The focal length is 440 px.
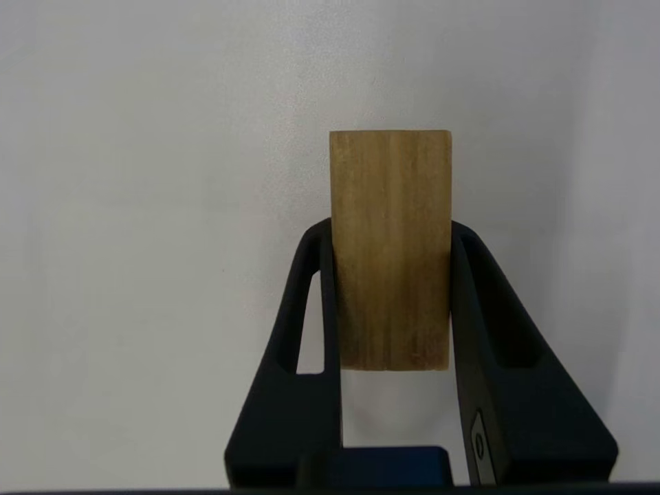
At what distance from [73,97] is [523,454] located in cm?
15.3

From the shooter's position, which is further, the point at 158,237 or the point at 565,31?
the point at 158,237

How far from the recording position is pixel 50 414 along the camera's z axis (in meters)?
0.161

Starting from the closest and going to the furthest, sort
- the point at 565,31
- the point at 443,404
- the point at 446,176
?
the point at 446,176
the point at 565,31
the point at 443,404

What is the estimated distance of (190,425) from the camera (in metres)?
0.156

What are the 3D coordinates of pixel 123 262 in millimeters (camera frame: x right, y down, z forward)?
(-67, 5, 149)

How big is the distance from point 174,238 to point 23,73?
0.067 meters

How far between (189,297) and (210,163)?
0.144 feet

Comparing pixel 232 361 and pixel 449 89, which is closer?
pixel 449 89

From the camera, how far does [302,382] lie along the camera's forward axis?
7.7 cm

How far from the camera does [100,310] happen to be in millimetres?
152

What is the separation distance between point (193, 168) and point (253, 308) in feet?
0.158

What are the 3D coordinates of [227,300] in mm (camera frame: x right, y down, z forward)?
(-33, 17, 147)

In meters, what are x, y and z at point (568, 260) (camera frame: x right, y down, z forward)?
(0.075, 0.004, 0.135)

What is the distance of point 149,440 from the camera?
0.159 m

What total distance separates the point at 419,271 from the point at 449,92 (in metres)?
0.059

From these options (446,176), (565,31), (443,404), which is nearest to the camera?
(446,176)

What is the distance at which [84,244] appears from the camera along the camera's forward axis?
0.489 ft

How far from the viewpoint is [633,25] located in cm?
12.2

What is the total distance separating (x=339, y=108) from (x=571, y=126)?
0.070 m

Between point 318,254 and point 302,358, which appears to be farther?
point 302,358

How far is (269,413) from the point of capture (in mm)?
72

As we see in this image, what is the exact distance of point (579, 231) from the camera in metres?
0.133
